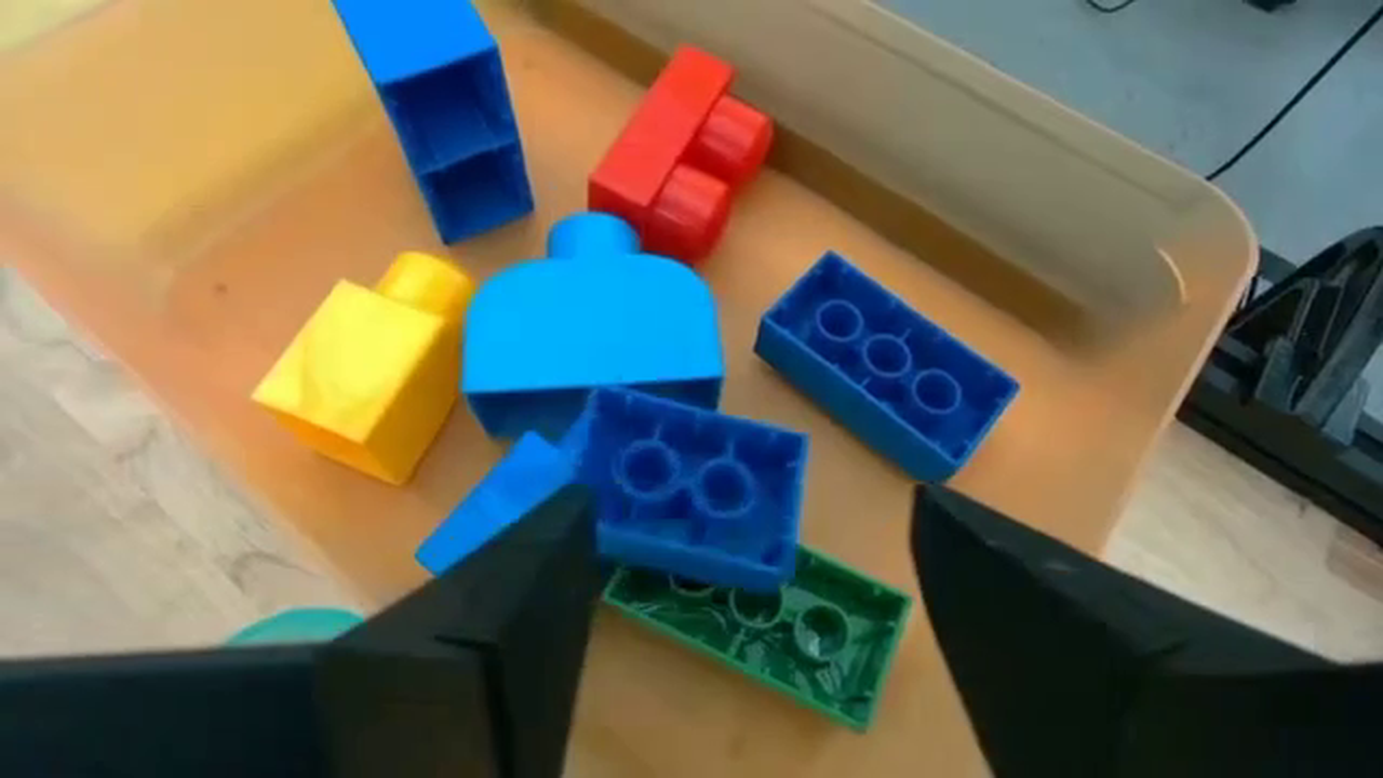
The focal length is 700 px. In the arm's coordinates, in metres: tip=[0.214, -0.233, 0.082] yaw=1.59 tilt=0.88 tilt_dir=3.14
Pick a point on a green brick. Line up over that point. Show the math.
Green brick: at (755, 616)
Spot straight below the gripper: (743, 570)
Gap right in the image ≈ 0.005 m
Gap up in the image ≈ -0.003 m
Image right, in the arm's axes = (cos(yaw), sin(yaw)) = (cos(1.59), sin(1.59)) = (-0.019, 1.000)
Image up, in the arm's axes = (-sin(yaw), cos(yaw)) = (-1.000, -0.019)
Move = gap right × image right + gap up × image up = 0.005 × (-0.019, 1.000) + (-0.003) × (-1.000, -0.019) = (0.003, 0.005) m
New position = tip + move = (0.214, -0.233) + (0.003, 0.005) = (0.217, -0.228) m
Distance to move = √(0.003² + 0.005²) = 0.006 m
Already lined up (within 0.02 m)? 0.006 < 0.02, so yes
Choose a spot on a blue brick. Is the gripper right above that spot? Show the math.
Blue brick: at (696, 487)
Spot straight below the gripper: (743, 570)
Gap right in the image ≈ -0.010 m
Gap up in the image ≈ 0.015 m
Image right, in the arm's axes = (cos(yaw), sin(yaw)) = (cos(1.59), sin(1.59)) = (-0.019, 1.000)
Image up, in the arm's axes = (-sin(yaw), cos(yaw)) = (-1.000, -0.019)
Move = gap right × image right + gap up × image up = -0.010 × (-0.019, 1.000) + 0.015 × (-1.000, -0.019) = (-0.015, -0.010) m
New position = tip + move = (0.214, -0.233) + (-0.015, -0.010) = (0.199, -0.243) m
Distance to move = √((-0.015)² + (-0.010)²) = 0.018 m
Lined up (within 0.02 m)? 0.018 < 0.02, so yes
